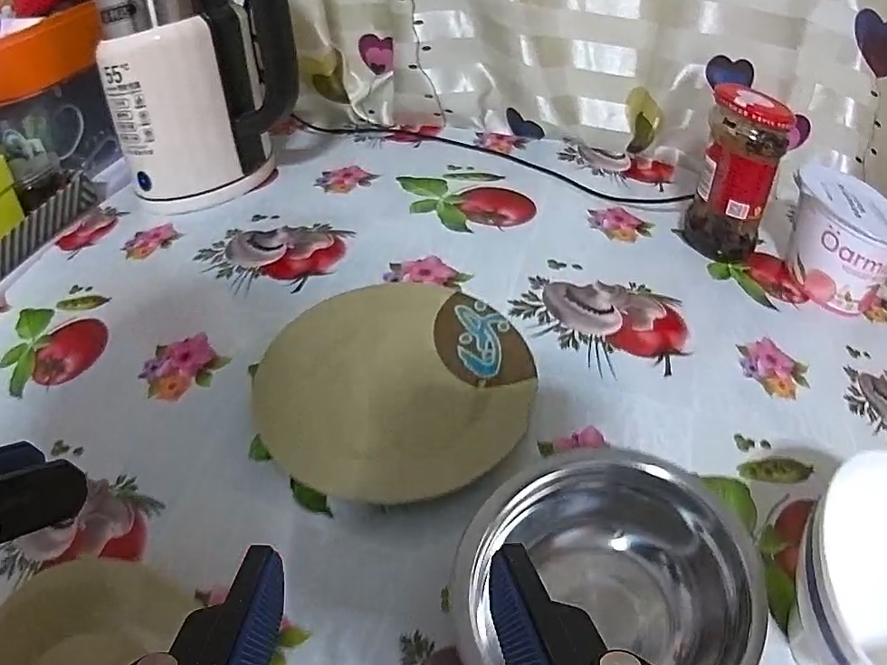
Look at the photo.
(1) Which way, right or left, should you tell someone standing behind the camera and facing the same way to turn so the jar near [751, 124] is straight ahead?
Solution: right
(2) If I add a logo on one half, which half makes it overlap the white kettle, left or right?
Solution: left
(3) When shrinking the frame from the left edge only, which survives the crop longest, the white kettle or the jar?
Solution: the jar
(4) Scanning sideways across the image, starting from which edge, left or right, would the metal bowl near [625, 536] turn up sooner?
Solution: right
